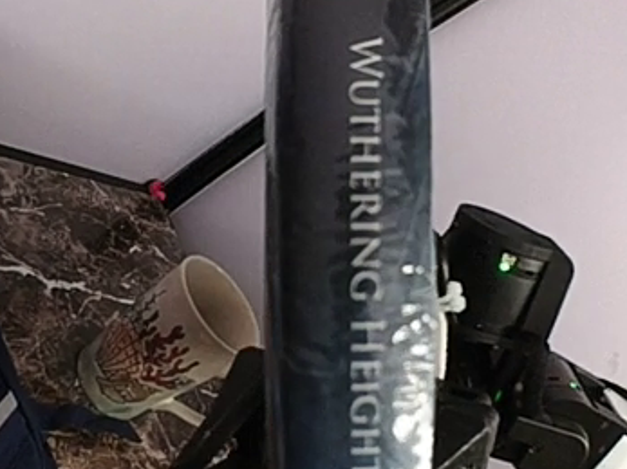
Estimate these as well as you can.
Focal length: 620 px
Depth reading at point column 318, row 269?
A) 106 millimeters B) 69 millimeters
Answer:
B
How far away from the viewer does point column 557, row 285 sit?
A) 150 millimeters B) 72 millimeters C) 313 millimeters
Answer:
C
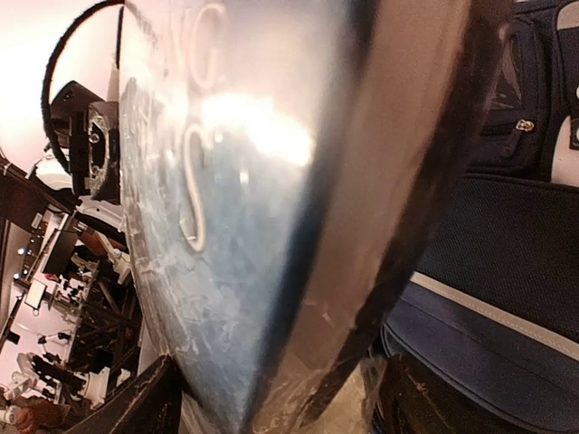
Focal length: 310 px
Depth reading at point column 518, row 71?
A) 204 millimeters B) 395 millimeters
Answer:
A
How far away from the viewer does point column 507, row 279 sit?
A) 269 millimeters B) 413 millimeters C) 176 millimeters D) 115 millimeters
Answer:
C
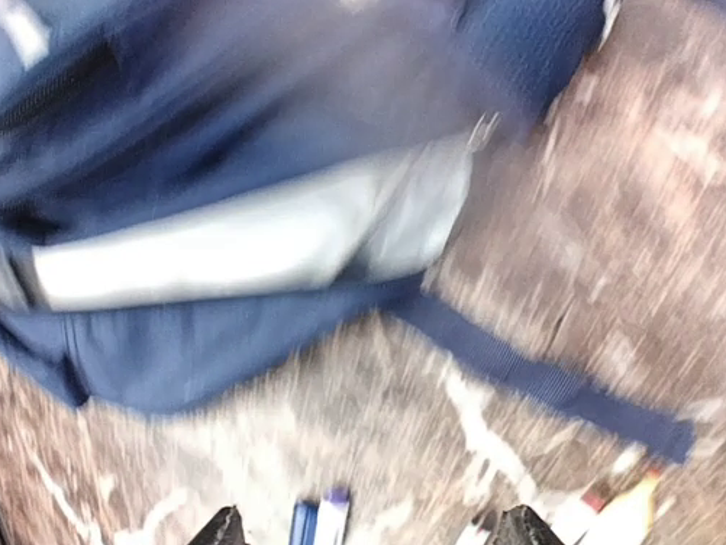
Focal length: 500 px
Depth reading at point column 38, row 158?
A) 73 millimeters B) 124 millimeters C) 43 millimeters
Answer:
B
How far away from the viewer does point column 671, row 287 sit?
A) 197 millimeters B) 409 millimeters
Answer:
A
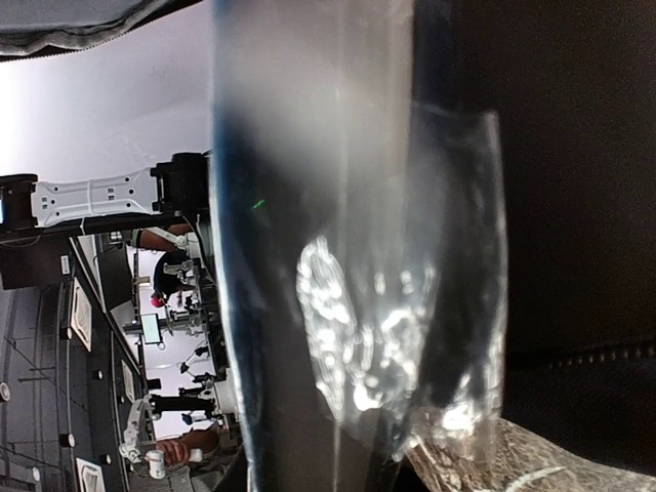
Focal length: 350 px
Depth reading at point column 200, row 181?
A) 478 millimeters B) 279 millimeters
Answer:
A
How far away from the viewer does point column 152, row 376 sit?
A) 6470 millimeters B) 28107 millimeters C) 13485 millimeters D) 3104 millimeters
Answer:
D
